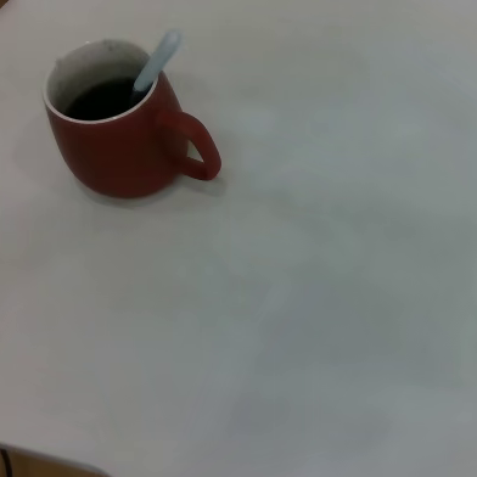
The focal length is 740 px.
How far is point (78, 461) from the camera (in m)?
0.468
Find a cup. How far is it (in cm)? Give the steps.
Location: (123, 157)
Edges: (71, 169), (172, 91)
Size in pixels = sqrt((172 - 71)**2 + (169 - 91)**2) = 128 px
True size ~ 9.6 cm
Depth = focal length * true size / size in pixels = 740 * 9.6 / 128 = 55.5 cm
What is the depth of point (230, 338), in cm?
51.1
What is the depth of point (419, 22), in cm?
66.6
